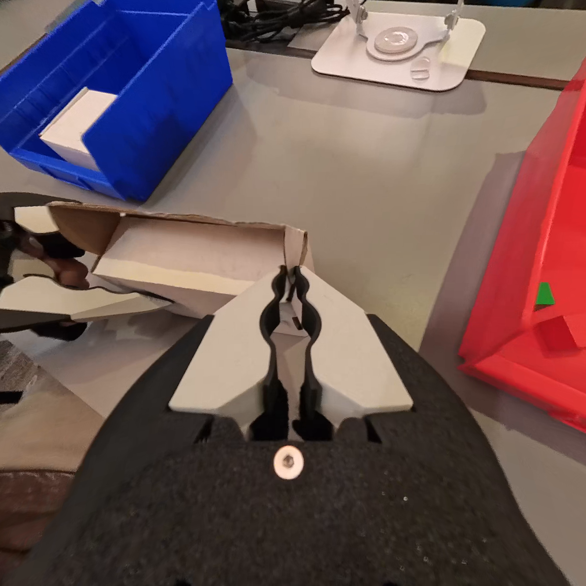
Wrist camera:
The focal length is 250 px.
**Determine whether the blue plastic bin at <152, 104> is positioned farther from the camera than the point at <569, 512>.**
yes

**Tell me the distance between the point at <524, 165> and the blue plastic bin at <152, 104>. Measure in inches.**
17.0

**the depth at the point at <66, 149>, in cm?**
32.7

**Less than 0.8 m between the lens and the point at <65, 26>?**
yes

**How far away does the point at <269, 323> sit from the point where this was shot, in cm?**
10.0

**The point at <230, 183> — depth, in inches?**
13.2

